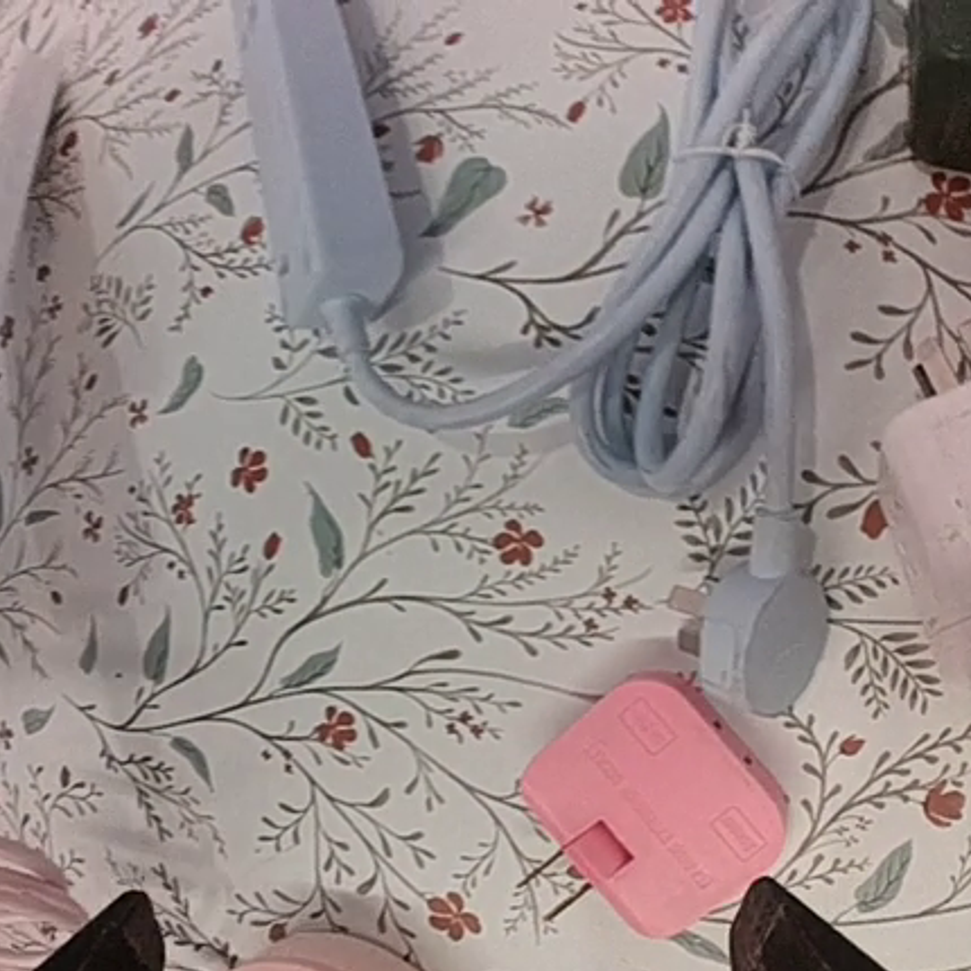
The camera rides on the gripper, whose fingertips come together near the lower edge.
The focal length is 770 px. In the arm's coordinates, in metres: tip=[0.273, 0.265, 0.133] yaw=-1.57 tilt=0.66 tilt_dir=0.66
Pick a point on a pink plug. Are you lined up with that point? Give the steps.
Pink plug: pixel (667, 814)
Spot straight below the gripper: (623, 763)
Error right in the image ≈ 0.012 m
Error up in the image ≈ -0.014 m
Image right, in the arm's axes = (cos(yaw), sin(yaw)) = (cos(-1.57), sin(-1.57)) = (0.001, -1.000)
Image up, in the arm's axes = (-sin(yaw), cos(yaw)) = (1.000, 0.001)
Move = error right × image right + error up × image up = 0.012 × (0.001, -1.000) + (-0.014) × (1.000, 0.001) = (-0.014, -0.012) m
Goal = tip + move = (0.273, 0.265) + (-0.014, -0.012) = (0.259, 0.253) m
Distance to move = √((-0.014)² + (-0.012)²) = 0.018 m
Lined up (within 0.02 m)? 0.018 < 0.02, so yes
